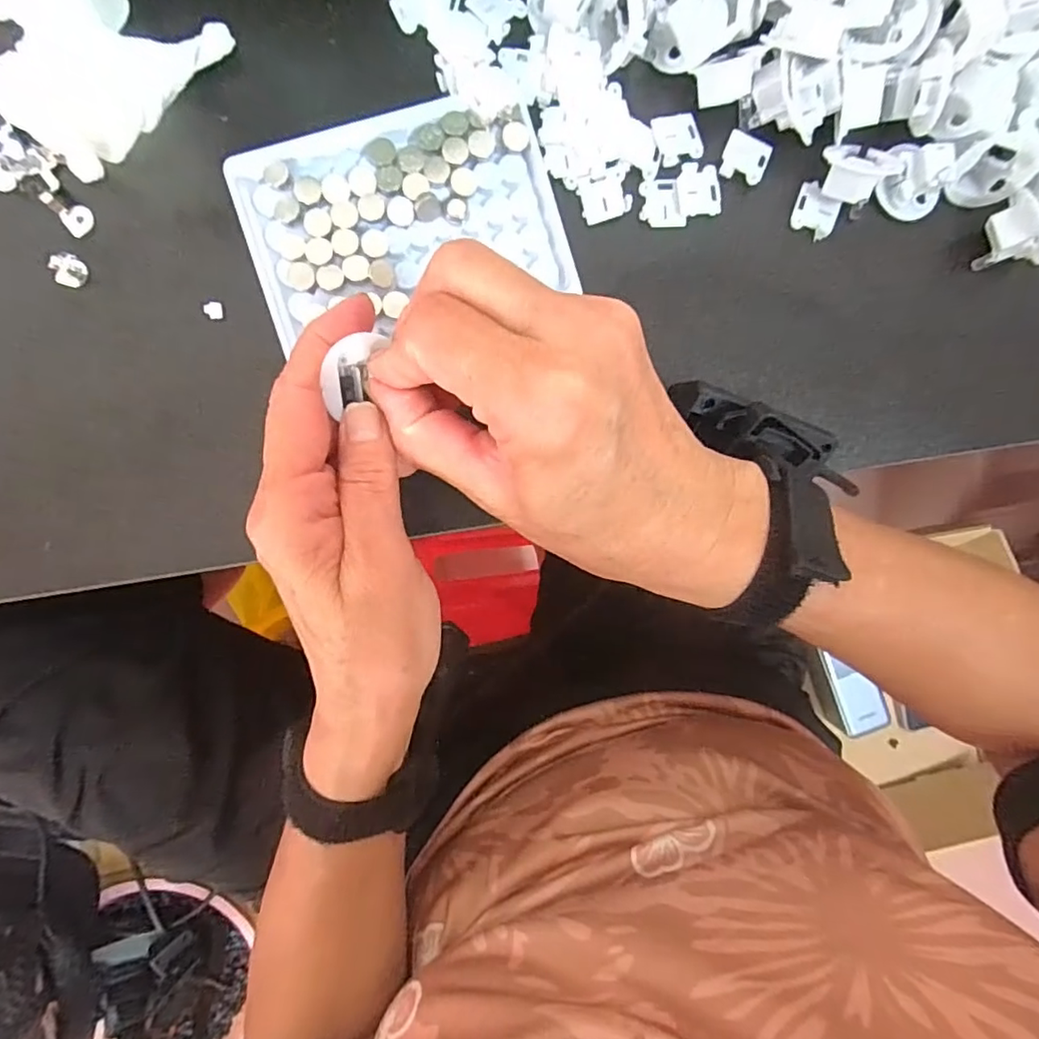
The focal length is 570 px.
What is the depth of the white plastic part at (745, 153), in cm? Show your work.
Edge pixels: (746, 132), (728, 179)
Actual span ~ 2.2 cm
Apparent span = sqrt((746 - 728)**2 + (179 - 132)**2) = 50 px
Distance = focal length * actual span / apparent span = 570 * 2.2 / 50 = 25.1 cm
